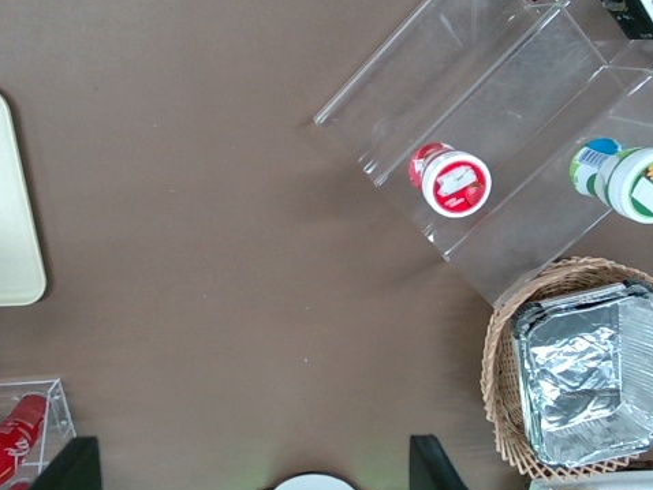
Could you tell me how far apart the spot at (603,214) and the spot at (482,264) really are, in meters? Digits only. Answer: 0.131
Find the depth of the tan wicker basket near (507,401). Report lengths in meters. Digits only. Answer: 0.677
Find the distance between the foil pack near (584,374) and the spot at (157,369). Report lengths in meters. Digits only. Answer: 0.503
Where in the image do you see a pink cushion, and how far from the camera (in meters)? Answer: Not visible.
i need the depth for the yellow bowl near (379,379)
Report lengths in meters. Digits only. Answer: Not in frame.
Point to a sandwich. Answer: No sandwich visible.
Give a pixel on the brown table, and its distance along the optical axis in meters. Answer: (202,135), 0.588 meters
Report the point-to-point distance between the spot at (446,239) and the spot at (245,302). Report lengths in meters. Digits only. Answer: 0.247
